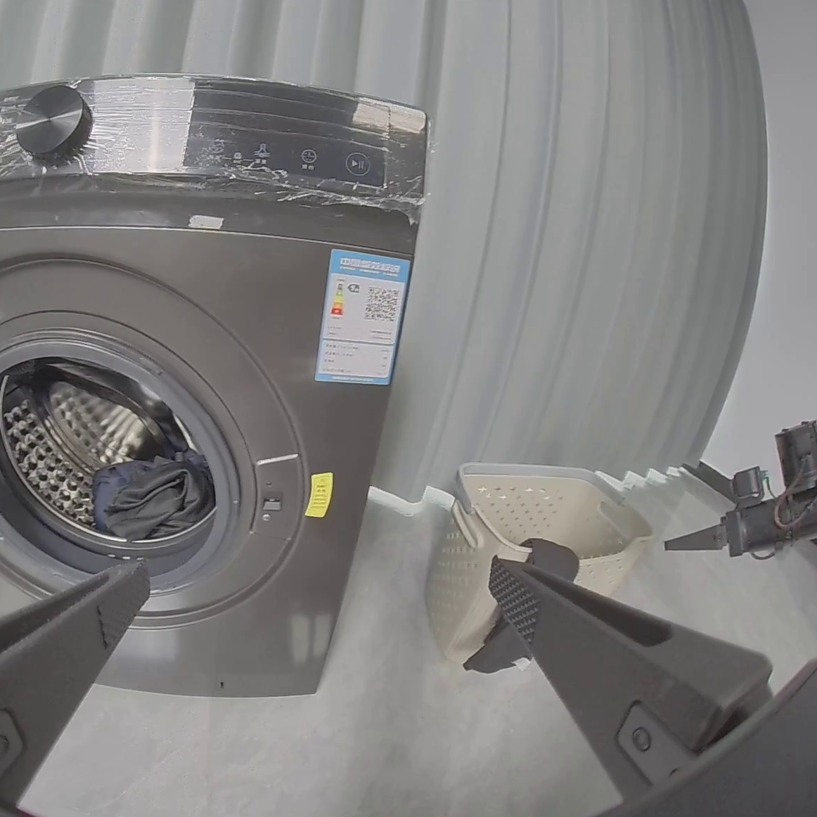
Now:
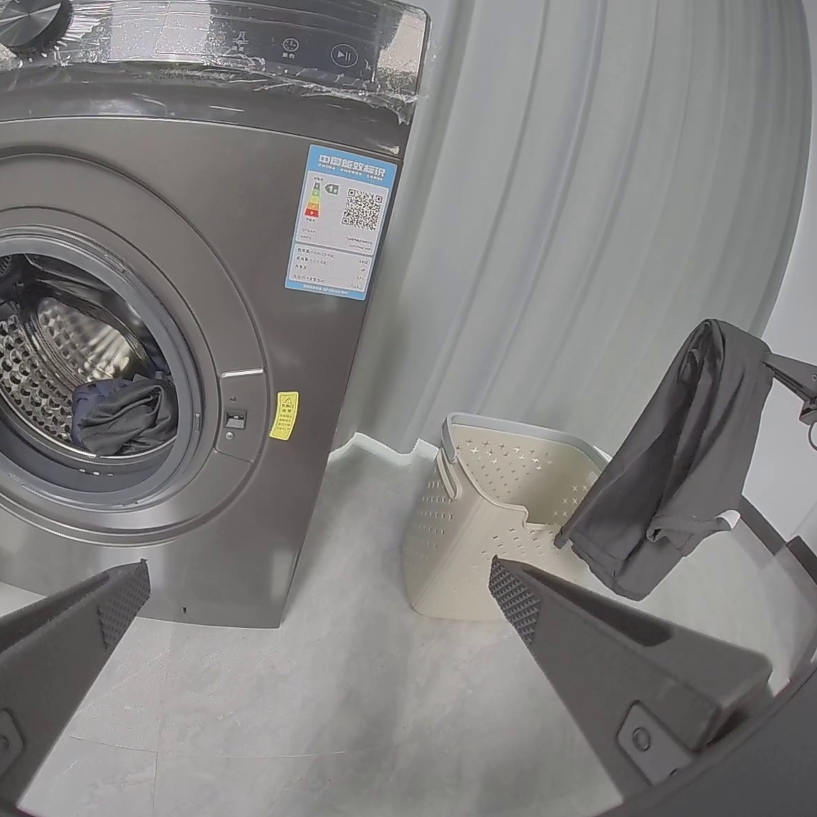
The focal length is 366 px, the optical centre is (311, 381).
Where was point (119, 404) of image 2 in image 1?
[146, 489]
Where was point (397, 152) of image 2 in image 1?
[409, 249]
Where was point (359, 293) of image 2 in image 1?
[383, 379]
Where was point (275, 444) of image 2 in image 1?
[311, 521]
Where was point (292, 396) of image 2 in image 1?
[326, 477]
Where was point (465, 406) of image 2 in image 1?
[469, 450]
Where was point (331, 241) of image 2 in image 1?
[356, 335]
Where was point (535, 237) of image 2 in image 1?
[520, 283]
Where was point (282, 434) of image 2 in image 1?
[318, 512]
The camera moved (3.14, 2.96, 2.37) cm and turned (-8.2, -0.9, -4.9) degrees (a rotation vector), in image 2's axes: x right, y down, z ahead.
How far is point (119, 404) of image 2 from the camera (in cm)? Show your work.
Same point in image 1: (146, 489)
Lens distortion: too large to triangulate
Estimated depth ≈ 45.3 cm
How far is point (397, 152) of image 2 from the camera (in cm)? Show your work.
Same point in image 1: (409, 249)
Lens distortion: too large to triangulate
Estimated depth ≈ 24.3 cm
